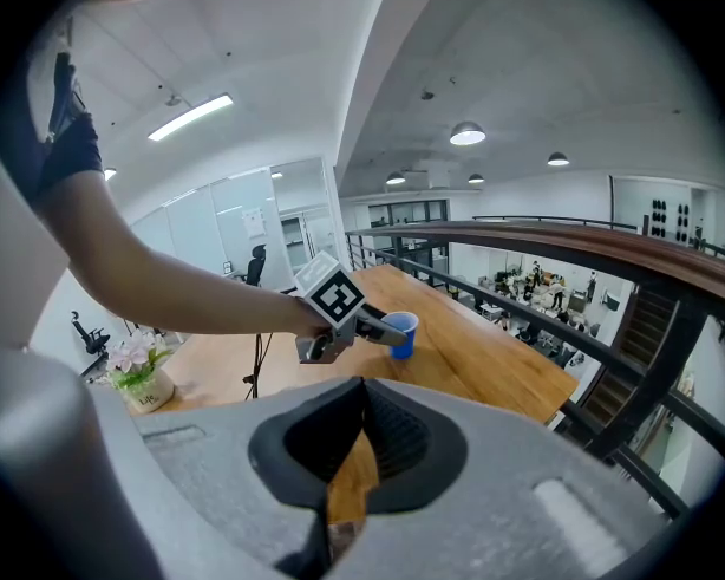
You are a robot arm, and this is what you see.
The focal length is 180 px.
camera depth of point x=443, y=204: 572 cm
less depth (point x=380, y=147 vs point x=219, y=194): Point x=219, y=194
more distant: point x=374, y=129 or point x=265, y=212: Point x=374, y=129
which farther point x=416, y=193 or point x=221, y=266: Point x=416, y=193
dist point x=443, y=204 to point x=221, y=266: 671 cm
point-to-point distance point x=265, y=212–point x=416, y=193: 447 cm
